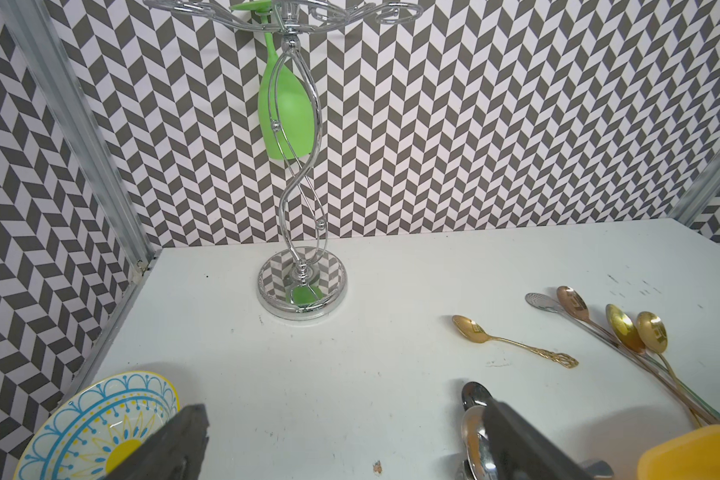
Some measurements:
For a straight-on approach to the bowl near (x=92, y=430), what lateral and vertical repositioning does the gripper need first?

left 9.3 inches; down 7.6 inches

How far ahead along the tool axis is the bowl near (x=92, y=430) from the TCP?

4.6 inches

